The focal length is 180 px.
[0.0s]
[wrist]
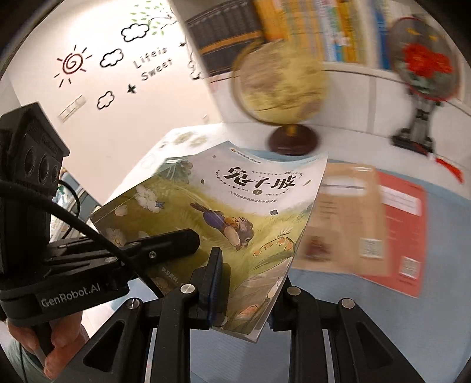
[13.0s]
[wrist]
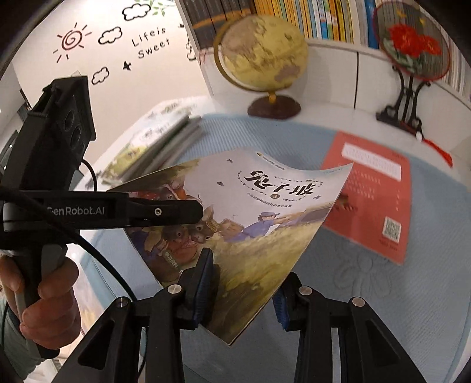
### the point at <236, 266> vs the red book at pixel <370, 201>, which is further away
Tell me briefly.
Probably the red book at pixel <370, 201>.

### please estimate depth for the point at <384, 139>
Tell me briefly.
25.5cm.

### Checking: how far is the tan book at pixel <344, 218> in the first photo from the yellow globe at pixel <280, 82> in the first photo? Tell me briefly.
About 23.7cm apart.

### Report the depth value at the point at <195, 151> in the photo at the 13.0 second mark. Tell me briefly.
Somewhere near 33.3cm.

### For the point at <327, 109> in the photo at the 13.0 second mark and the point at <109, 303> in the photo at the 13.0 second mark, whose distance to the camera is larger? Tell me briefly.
It's the point at <327, 109> in the photo at the 13.0 second mark.

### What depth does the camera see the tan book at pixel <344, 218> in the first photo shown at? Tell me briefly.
It's 24.5cm away.

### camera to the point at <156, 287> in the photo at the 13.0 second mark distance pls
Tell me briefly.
Looks like 19.3cm.

